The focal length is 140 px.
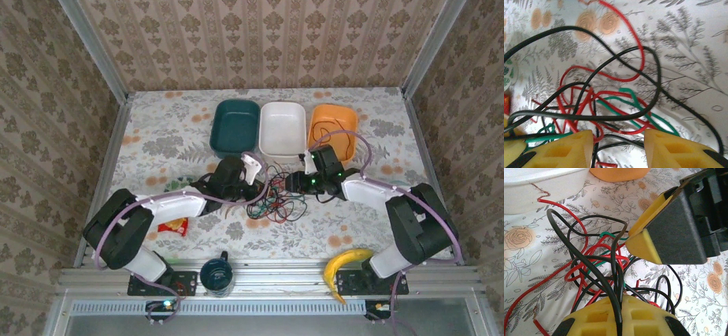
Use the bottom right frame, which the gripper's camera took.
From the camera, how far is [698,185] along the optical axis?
9.2 cm

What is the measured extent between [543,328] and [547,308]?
0.063 ft

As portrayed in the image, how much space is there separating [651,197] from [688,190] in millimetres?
211

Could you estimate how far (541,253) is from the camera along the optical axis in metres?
0.161

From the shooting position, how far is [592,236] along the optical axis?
0.646 feet

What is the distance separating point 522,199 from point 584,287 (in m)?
0.119

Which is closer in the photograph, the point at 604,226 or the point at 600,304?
the point at 600,304

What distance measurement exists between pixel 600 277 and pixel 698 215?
3.42 inches

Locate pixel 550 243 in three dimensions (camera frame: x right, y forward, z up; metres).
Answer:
(-0.084, 0.170, 0.011)

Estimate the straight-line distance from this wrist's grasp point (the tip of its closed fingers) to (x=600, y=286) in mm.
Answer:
56

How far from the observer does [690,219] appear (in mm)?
95

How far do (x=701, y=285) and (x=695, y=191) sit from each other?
0.696ft

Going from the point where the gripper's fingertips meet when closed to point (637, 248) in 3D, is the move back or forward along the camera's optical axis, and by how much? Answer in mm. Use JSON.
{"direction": "forward", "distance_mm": 31}

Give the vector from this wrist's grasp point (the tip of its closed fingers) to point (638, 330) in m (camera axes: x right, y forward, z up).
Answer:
(0.008, -0.034, 0.000)

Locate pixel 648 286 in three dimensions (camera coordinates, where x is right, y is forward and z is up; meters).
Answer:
(0.048, 0.204, -0.051)

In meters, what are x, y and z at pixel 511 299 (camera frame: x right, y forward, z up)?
(-0.105, 0.135, -0.047)

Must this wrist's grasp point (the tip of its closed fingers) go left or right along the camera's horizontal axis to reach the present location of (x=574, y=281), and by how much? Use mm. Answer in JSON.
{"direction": "left", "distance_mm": 53}

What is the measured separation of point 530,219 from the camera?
0.171 m

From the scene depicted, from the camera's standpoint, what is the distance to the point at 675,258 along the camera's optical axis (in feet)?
0.363

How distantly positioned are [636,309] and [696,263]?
0.220 feet

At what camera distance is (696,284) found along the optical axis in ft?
0.804

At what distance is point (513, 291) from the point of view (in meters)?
0.138

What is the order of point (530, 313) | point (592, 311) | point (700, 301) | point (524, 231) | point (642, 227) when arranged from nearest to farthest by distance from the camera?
point (592, 311) → point (642, 227) → point (530, 313) → point (524, 231) → point (700, 301)

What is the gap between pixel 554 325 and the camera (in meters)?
0.141

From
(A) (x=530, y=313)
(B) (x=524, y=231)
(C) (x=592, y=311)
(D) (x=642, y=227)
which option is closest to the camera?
(C) (x=592, y=311)

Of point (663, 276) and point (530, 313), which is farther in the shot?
point (663, 276)

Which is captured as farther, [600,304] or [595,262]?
[595,262]
